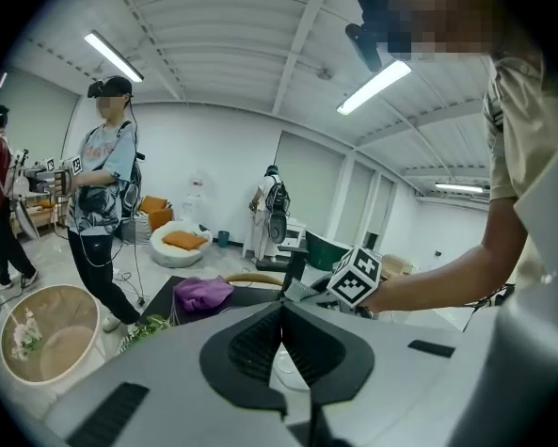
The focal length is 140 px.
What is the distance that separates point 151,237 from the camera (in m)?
1.623

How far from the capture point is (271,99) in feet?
6.929

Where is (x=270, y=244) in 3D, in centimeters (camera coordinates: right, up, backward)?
(-14.1, -34.4, -232.7)

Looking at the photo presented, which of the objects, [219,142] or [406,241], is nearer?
[219,142]

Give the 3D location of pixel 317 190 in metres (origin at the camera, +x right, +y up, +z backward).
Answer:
(0.858, 0.740, -3.079)

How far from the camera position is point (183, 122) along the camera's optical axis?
218.4cm

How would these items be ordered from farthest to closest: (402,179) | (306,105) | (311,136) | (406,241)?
(406,241) > (402,179) > (311,136) > (306,105)

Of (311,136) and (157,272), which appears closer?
(157,272)

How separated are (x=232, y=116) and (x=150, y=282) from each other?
3.062 m

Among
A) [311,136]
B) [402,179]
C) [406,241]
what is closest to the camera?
[311,136]

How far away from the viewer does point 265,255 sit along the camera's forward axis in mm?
2544

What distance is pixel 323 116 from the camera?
2.286 meters

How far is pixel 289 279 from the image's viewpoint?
44.1cm

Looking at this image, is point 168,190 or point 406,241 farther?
point 406,241

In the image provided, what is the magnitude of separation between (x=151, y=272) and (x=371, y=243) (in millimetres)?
4844

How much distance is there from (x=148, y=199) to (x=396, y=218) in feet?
20.100

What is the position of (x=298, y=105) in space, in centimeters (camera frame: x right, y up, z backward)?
(35.6, 213.2, -215.9)

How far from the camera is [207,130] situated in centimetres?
233.3

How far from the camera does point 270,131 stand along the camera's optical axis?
8.484 feet

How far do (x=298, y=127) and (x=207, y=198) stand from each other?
2.349 m

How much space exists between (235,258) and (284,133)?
2.674 meters

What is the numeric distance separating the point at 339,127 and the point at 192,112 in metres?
2.962

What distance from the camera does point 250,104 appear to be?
2212mm
